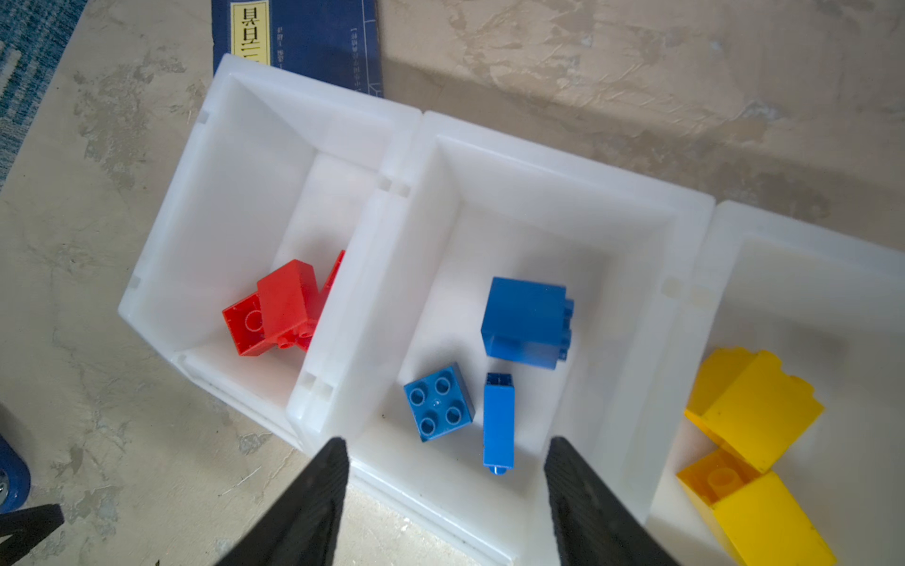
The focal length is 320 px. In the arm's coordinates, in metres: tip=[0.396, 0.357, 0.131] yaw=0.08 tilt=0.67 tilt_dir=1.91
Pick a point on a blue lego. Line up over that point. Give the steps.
Blue lego: pixel (526, 331)
Spot straight below the gripper: (479, 395)
Gap right in the image ~ 0.028 m
Gap up in the image ~ 0.037 m
Image right, in the arm's axes = (cos(yaw), sin(yaw)) = (cos(0.08), sin(0.08)) = (0.997, 0.080)
Image up, in the arm's axes = (-sin(yaw), cos(yaw)) = (-0.080, 0.997)
Move = gap right * image right + gap up * image up = 0.028 * (0.997, 0.080) + 0.037 * (-0.080, 0.997) = (0.025, 0.039) m
Target = tip + move = (0.396, 0.357) + (0.025, 0.039) = (0.421, 0.396) m
Distance to move = sqrt(0.025**2 + 0.039**2) = 0.046 m
Already lined up (within 0.02 m)? 0.046 >= 0.02, so no
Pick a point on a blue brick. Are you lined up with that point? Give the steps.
Blue brick: pixel (497, 387)
Spot straight below the gripper: (479, 395)
Gap right in the image ~ 0.013 m
Gap up in the image ~ 0.009 m
Image right, in the arm's axes = (cos(yaw), sin(yaw)) = (cos(0.08), sin(0.08)) = (0.997, 0.080)
Image up, in the arm's axes = (-sin(yaw), cos(yaw)) = (-0.080, 0.997)
Move = gap right * image right + gap up * image up = 0.013 * (0.997, 0.080) + 0.009 * (-0.080, 0.997) = (0.012, 0.010) m
Target = tip + move = (0.396, 0.357) + (0.012, 0.010) = (0.408, 0.367) m
Distance to move = sqrt(0.012**2 + 0.010**2) = 0.016 m
Lined up (within 0.02 m)? 0.016 < 0.02, so yes
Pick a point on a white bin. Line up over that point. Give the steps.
White bin: pixel (799, 291)
Spot straight below the gripper: (479, 395)
Gap right in the image ~ 0.142 m
Gap up in the image ~ 0.051 m
Image right, in the arm's axes = (cos(yaw), sin(yaw)) = (cos(0.08), sin(0.08)) = (0.997, 0.080)
Image up, in the arm's axes = (-sin(yaw), cos(yaw)) = (-0.080, 0.997)
Move = gap right * image right + gap up * image up = 0.142 * (0.997, 0.080) + 0.051 * (-0.080, 0.997) = (0.137, 0.062) m
Target = tip + move = (0.396, 0.357) + (0.137, 0.062) = (0.533, 0.419) m
Distance to move = sqrt(0.137**2 + 0.062**2) = 0.150 m
Already lined up (within 0.02 m)? 0.150 >= 0.02, so no
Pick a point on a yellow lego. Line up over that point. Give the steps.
Yellow lego: pixel (752, 407)
Spot straight below the gripper: (479, 395)
Gap right in the image ~ 0.126 m
Gap up in the image ~ 0.004 m
Image right, in the arm's axes = (cos(yaw), sin(yaw)) = (cos(0.08), sin(0.08)) = (0.997, 0.080)
Image up, in the arm's axes = (-sin(yaw), cos(yaw)) = (-0.080, 0.997)
Move = gap right * image right + gap up * image up = 0.126 * (0.997, 0.080) + 0.004 * (-0.080, 0.997) = (0.125, 0.014) m
Target = tip + move = (0.396, 0.357) + (0.125, 0.014) = (0.521, 0.371) m
Distance to move = sqrt(0.125**2 + 0.014**2) = 0.126 m
Already lined up (within 0.02 m)? 0.126 >= 0.02, so no
